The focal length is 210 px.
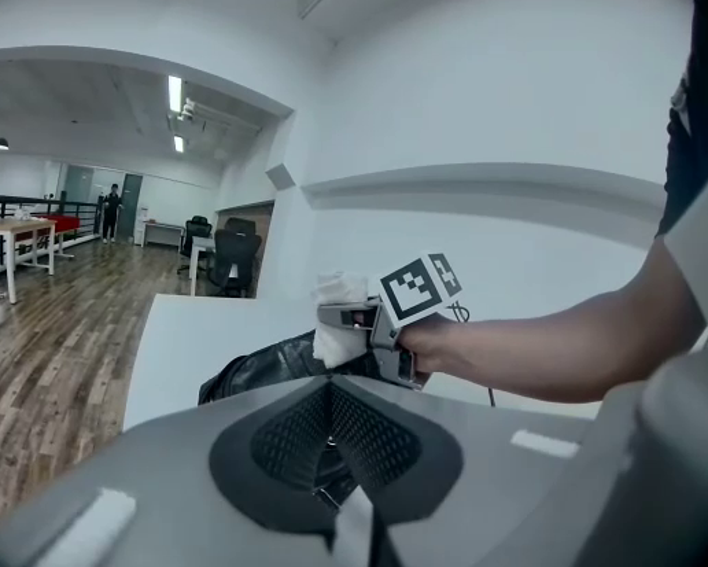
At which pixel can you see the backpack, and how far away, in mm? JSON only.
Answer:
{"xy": [266, 363], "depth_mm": 363}

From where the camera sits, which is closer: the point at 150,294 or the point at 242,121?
the point at 150,294

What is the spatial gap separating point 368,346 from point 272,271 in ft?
4.992

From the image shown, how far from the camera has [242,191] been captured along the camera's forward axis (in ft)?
10.004

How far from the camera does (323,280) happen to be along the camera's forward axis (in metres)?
0.314

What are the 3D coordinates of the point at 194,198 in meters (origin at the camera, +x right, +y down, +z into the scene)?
(-4.216, -2.285, 4.323)

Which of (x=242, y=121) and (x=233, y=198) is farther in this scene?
(x=233, y=198)

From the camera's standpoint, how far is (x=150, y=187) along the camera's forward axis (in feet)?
11.329

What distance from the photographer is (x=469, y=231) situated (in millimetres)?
807

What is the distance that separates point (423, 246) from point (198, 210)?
597.2cm

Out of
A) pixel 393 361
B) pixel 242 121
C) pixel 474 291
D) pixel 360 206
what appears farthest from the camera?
pixel 242 121

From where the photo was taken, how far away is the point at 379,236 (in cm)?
114.6

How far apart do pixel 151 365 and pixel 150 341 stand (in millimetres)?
102

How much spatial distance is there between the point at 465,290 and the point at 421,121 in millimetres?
778

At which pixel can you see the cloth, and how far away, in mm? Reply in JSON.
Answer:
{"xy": [335, 345], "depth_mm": 308}

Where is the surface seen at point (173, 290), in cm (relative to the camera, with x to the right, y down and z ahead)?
(-244.7, 11.2, 222.2)

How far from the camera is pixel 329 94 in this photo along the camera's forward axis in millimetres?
1339

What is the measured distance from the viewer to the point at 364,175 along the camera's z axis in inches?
40.92

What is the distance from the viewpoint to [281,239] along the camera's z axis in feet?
5.174
